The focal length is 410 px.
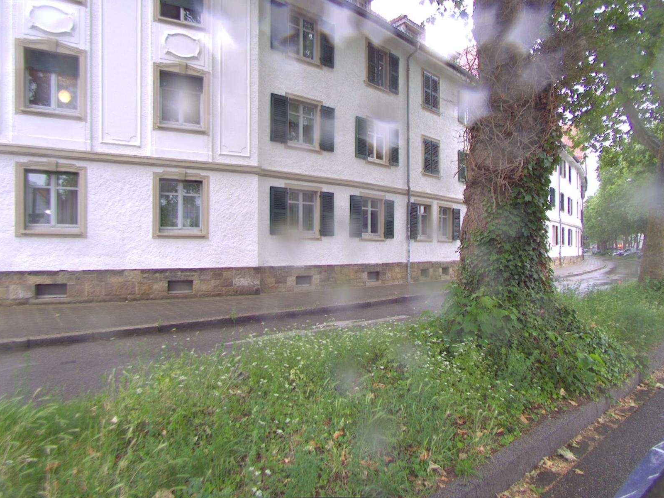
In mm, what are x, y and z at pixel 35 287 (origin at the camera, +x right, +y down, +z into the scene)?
(-7545, 950, 10569)

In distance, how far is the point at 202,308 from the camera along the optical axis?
10004 millimetres

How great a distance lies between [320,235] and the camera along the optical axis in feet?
47.5

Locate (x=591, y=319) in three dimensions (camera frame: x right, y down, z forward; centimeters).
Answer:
(425, 111, 673)

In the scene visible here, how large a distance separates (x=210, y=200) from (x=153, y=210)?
1.59 meters

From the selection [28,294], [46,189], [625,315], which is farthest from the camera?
[46,189]

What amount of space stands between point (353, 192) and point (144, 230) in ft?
24.3

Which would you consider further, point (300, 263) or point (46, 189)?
point (300, 263)

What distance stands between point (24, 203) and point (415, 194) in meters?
13.8

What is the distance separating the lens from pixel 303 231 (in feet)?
46.8

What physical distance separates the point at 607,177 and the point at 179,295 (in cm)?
7245

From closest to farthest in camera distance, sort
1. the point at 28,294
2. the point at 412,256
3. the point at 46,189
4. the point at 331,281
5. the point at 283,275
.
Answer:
the point at 28,294
the point at 46,189
the point at 283,275
the point at 331,281
the point at 412,256

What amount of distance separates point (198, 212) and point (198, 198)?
41 cm

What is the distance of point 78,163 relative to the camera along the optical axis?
10.9 m

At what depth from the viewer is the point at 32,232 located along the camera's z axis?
1046cm

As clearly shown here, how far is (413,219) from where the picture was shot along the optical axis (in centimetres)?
1776

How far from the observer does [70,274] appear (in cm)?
1076

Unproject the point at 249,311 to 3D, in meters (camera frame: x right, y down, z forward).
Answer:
(-1.95, 1.42, 9.78)

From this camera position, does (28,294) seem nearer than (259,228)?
Yes

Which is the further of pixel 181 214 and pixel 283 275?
pixel 283 275

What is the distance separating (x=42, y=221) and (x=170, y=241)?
10.7 ft

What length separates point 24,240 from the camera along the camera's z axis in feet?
34.3

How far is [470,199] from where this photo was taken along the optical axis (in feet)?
16.6
